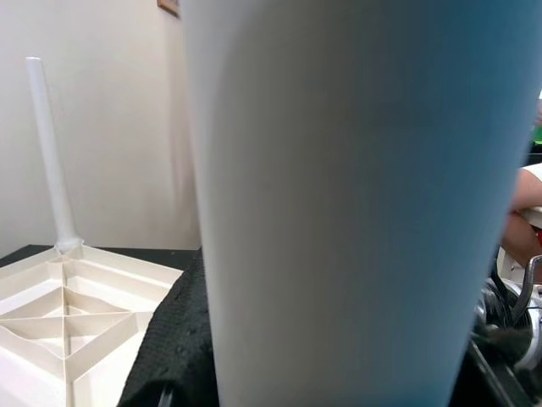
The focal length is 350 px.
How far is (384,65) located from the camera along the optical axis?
0.04 meters

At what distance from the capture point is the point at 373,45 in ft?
0.14

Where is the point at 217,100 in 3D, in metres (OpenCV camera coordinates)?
(-0.009, -0.016, 0.053)

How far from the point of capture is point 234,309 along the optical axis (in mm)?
63

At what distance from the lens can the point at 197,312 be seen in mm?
71

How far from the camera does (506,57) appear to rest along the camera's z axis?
1.82 inches

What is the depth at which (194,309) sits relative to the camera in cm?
7.1

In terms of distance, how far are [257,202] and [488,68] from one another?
0.04 meters

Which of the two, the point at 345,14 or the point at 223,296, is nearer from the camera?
the point at 345,14

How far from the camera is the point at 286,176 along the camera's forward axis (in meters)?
0.05

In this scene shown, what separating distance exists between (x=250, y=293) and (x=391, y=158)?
0.03 m

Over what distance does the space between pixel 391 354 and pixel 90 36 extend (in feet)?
3.13

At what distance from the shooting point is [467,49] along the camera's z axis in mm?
45

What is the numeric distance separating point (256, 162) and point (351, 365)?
0.131ft

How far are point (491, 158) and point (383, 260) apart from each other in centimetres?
2.2

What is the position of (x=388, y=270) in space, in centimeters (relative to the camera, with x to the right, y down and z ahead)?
(1.8, 1.1, 5.4)

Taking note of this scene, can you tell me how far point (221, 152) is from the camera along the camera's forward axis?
5.5cm

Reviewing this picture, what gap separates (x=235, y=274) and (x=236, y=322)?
0.033ft

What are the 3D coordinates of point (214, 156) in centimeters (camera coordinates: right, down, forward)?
(-1.0, -0.8, 5.7)

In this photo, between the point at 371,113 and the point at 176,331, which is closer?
the point at 371,113
